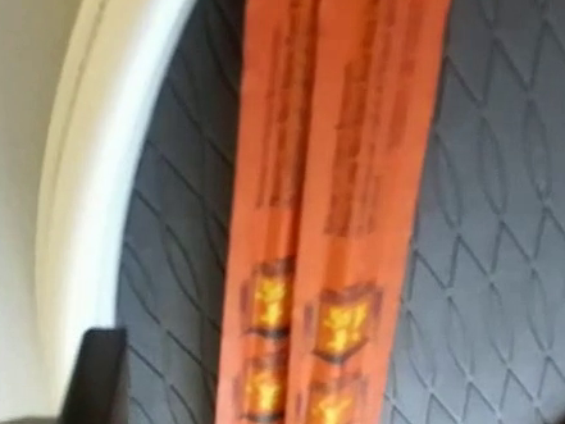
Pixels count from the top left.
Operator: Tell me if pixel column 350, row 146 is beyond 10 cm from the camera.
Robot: yes
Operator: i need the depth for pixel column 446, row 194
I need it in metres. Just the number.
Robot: 0.215
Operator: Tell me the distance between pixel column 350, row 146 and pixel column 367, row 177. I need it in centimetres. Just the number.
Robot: 0.8
